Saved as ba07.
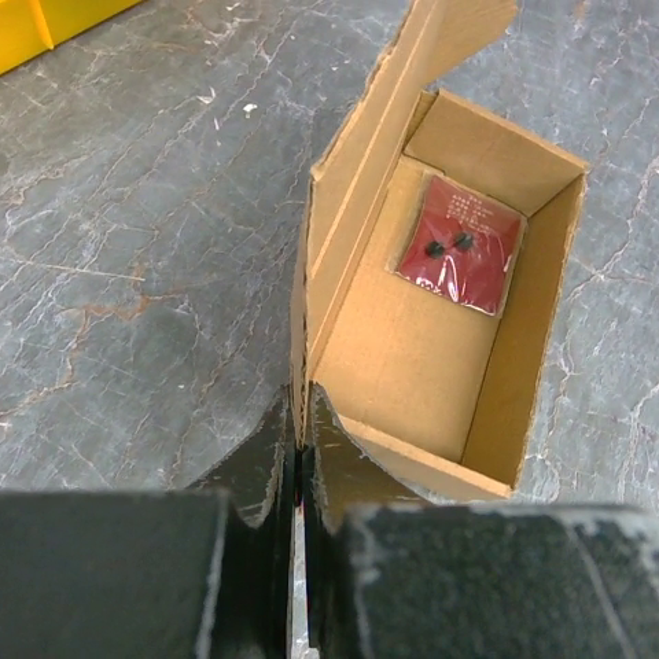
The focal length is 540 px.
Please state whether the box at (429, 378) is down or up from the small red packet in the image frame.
Down.

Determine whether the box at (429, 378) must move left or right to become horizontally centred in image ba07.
Left.

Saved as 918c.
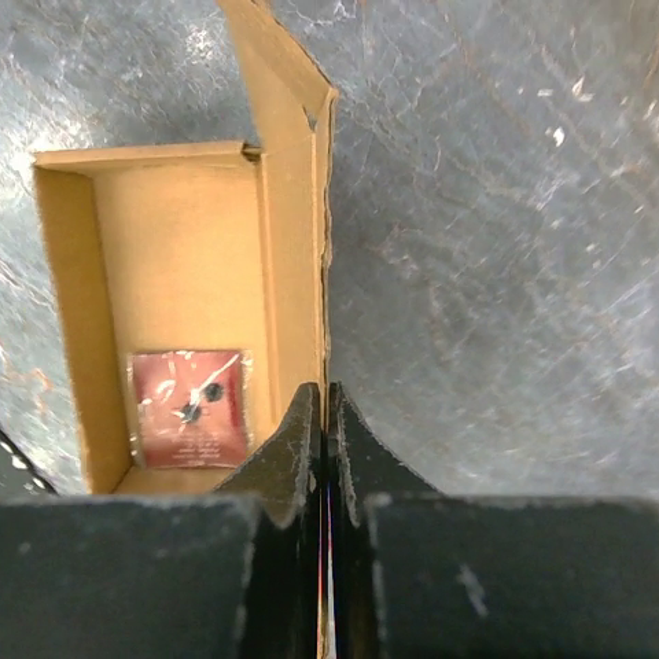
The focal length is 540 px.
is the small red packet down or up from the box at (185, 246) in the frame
Down.

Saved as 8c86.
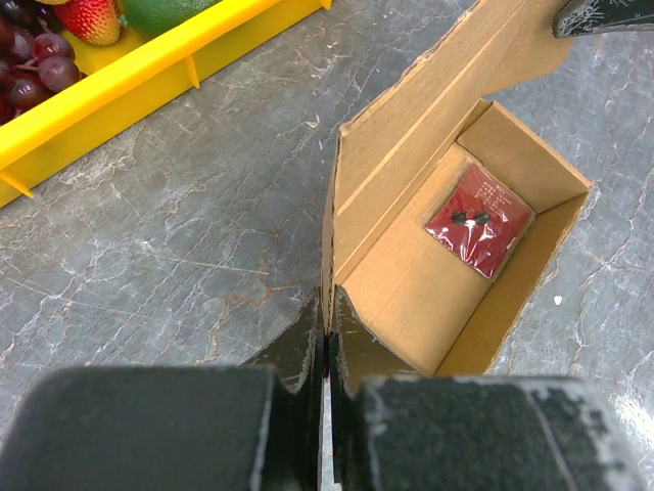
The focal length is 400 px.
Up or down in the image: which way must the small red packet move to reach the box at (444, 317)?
Down.

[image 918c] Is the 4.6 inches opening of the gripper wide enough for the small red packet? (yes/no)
Yes.

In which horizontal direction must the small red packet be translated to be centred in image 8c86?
Left.

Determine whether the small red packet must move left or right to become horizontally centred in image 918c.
Right.

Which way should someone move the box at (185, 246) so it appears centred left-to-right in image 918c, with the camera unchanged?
Right.

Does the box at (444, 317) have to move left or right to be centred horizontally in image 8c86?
Left.

